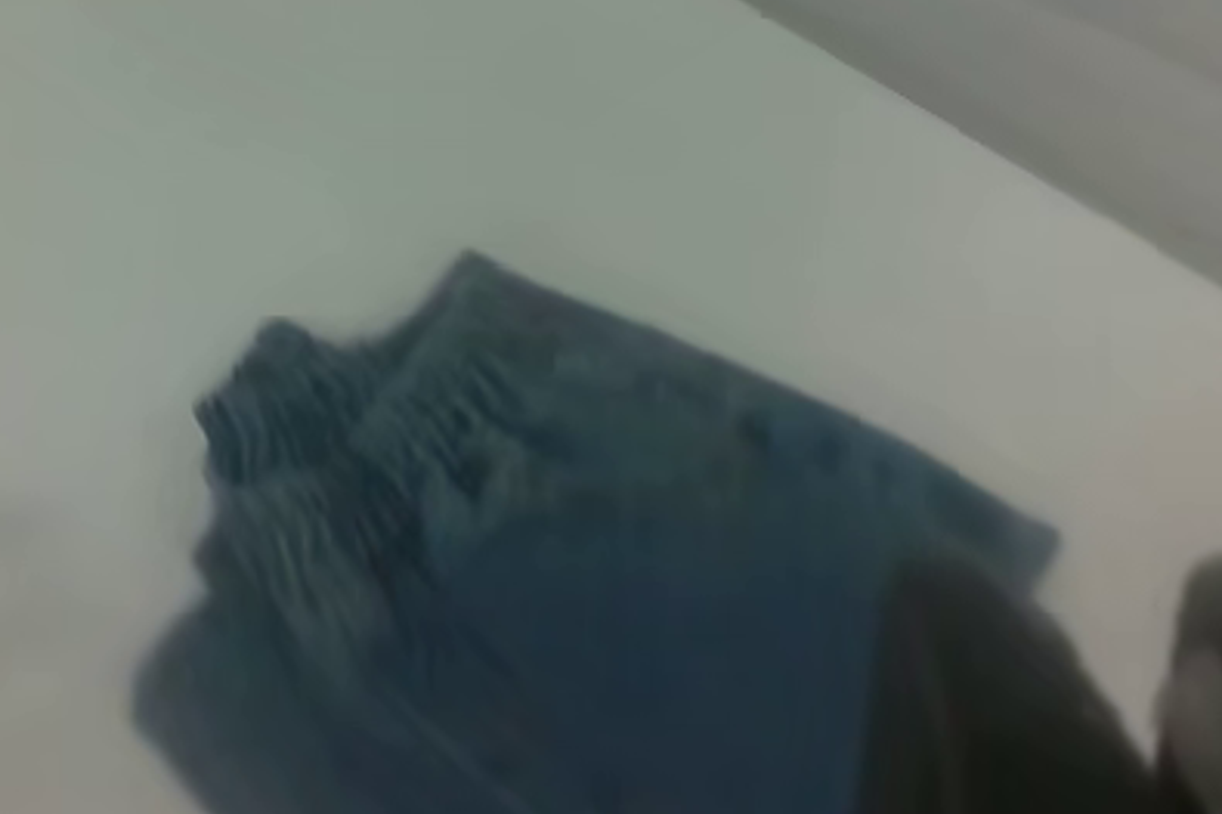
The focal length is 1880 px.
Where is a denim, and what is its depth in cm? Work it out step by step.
Location: (527, 645)
Edges: (218, 507), (852, 779)
Apparent size = sqrt((852 - 218)^2 + (779 - 507)^2) = 690 px
True size ≈ 24.2 cm
Distance = focal length * true size / apparent size = 1880 * 24.2 / 690 = 65.9 cm
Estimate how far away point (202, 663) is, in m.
0.676
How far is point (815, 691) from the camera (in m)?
0.659
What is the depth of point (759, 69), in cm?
87.3
